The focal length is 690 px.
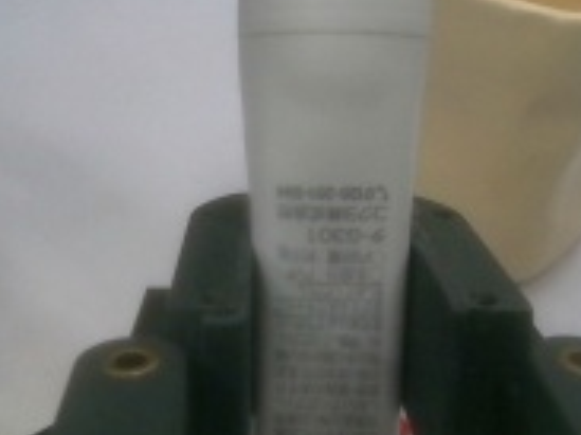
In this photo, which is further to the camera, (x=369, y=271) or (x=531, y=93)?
(x=531, y=93)

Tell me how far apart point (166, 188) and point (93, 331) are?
85mm

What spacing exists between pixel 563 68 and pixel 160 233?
166mm

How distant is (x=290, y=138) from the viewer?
7.9cm

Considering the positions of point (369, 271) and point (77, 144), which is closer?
point (369, 271)

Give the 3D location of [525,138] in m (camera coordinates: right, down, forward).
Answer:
(0.073, -0.025, 0.218)

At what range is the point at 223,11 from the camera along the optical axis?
18.01 inches

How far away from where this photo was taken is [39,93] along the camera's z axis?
0.370 meters

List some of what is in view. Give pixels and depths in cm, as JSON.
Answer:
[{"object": "white tube", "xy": [334, 217], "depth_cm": 8.0}]

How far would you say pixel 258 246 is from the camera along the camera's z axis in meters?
0.084

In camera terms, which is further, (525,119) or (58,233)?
(58,233)

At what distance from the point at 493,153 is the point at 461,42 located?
0.038 meters

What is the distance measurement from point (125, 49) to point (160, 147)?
0.361 ft

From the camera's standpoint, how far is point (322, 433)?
0.272ft

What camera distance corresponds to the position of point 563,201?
0.240 metres

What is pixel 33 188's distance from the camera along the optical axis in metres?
0.306

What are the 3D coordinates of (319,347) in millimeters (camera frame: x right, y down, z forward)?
(3, 15, 81)

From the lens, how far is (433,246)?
8.5 cm
